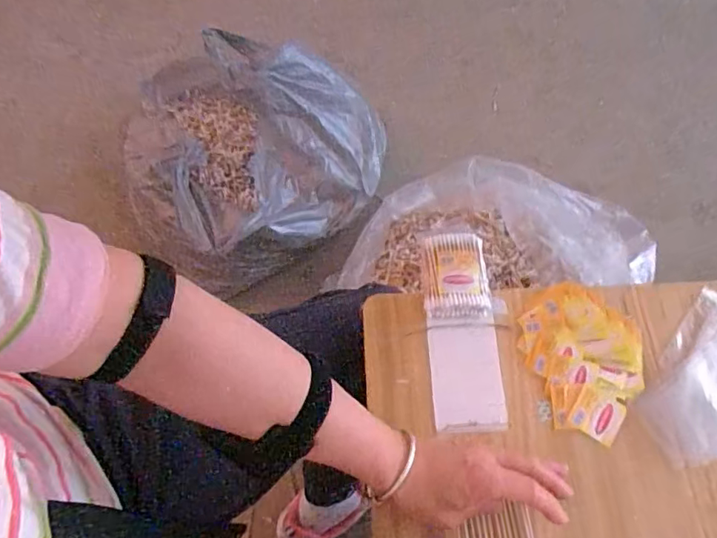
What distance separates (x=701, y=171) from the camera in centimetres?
123.5

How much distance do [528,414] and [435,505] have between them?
12.5 centimetres

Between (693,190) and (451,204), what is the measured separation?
25.97 inches

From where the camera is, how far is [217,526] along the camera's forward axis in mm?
485

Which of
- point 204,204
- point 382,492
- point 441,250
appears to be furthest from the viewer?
point 204,204

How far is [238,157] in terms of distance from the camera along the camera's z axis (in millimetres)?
1008

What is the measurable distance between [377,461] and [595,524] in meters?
0.195

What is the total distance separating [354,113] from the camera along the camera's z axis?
39.81 inches

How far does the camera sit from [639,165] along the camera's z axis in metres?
1.297

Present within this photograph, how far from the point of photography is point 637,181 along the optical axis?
1292mm

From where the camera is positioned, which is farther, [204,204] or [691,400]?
[204,204]

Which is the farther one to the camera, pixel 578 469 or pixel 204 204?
pixel 204 204

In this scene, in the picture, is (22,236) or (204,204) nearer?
(22,236)

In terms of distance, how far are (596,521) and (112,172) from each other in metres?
0.775

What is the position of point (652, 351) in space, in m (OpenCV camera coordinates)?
(0.263, 0.074, 0.468)

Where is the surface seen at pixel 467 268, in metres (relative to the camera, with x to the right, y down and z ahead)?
(0.101, 0.000, 0.487)

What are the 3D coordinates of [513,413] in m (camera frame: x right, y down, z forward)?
(0.134, 0.124, 0.455)

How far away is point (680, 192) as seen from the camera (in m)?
1.228

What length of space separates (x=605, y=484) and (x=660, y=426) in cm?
7.0

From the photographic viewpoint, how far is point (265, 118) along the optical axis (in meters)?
0.977

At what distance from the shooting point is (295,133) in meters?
0.990

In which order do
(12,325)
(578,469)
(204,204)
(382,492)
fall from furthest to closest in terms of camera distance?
(204,204) → (578,469) → (382,492) → (12,325)

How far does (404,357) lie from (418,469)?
113mm
